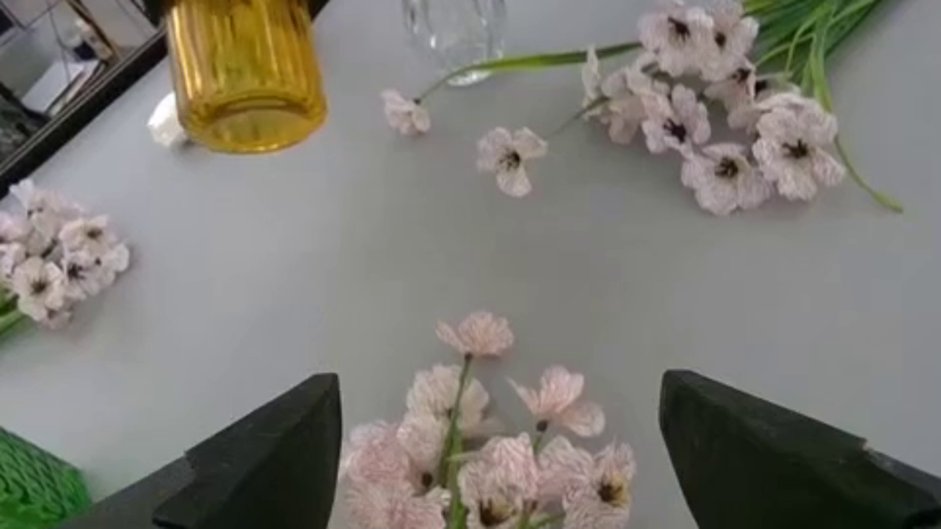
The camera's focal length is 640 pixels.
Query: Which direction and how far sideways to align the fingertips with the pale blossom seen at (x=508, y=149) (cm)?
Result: Something like 2.0 centimetres right.
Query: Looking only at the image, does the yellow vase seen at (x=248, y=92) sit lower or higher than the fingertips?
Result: In the image, the yellow vase seen at (x=248, y=92) appears higher than the fingertips.
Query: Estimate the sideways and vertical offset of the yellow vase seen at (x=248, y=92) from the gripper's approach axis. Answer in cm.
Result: Aligning the claw with the yellow vase seen at (x=248, y=92) in the gripper's frame takes 8.2 centimetres left and 4.6 centimetres up.
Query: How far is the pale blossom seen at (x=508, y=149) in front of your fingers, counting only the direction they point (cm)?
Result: 19.2 centimetres in the pointing direction.
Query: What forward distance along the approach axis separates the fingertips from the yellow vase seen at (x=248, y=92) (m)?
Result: Looks like 0.153 metres.
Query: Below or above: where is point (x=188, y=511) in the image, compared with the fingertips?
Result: Point (x=188, y=511) appears below the fingertips in the image.
